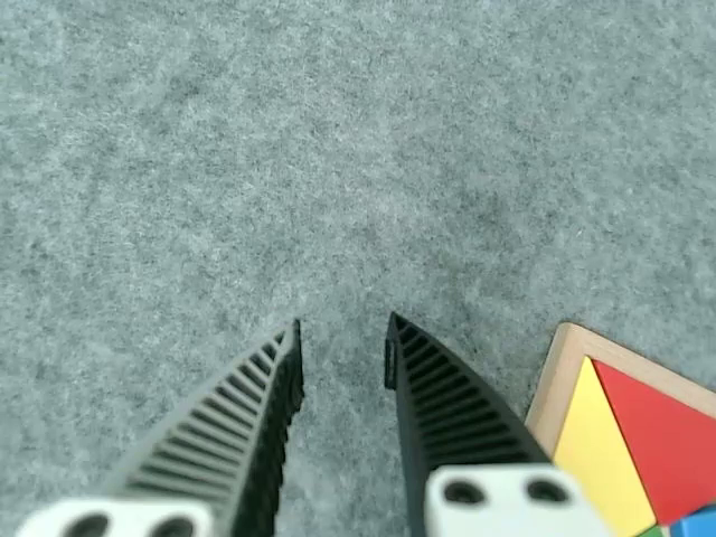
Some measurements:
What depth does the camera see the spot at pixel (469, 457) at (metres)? Roughly 0.085 m.
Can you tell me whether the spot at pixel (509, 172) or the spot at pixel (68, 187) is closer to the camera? The spot at pixel (68, 187).
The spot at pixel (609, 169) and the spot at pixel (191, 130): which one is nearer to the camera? The spot at pixel (191, 130).
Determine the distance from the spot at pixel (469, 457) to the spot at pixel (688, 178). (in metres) Roughly 0.217 m.
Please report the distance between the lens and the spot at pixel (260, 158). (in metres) Roughly 0.194 m.
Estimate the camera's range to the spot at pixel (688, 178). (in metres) Roughly 0.237 m.
